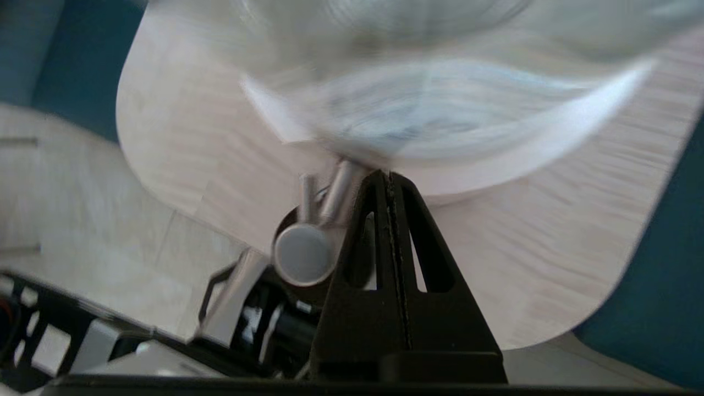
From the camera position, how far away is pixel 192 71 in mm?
455

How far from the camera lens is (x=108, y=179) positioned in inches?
58.27

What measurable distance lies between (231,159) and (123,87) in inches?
8.27

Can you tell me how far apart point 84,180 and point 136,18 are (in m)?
1.018

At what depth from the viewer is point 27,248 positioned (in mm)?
1583

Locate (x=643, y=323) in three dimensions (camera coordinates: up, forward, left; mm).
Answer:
(-214, 593, -499)

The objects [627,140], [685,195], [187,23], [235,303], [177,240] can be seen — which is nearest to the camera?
[627,140]

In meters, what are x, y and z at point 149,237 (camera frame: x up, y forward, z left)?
(-0.159, 1.422, 0.821)

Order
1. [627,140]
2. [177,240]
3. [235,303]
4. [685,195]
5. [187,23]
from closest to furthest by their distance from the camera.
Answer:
[627,140] → [187,23] → [685,195] → [235,303] → [177,240]

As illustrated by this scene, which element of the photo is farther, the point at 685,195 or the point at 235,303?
the point at 235,303

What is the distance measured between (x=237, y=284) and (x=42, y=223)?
3.907ft

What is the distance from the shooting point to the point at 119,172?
4.817ft

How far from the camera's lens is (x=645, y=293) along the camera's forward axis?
1.951 ft

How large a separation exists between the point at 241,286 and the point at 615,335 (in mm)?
886

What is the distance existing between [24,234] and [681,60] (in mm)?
2221

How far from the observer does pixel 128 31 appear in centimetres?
81.3

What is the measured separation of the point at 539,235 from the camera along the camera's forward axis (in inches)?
14.40

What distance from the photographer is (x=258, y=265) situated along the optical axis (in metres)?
1.012

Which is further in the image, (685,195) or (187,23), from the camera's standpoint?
(685,195)

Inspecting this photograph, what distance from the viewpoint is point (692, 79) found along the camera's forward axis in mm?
344

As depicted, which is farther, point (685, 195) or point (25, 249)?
point (25, 249)

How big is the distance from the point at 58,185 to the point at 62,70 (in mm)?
941

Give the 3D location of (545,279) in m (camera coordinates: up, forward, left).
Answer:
(-0.084, 0.363, -0.200)
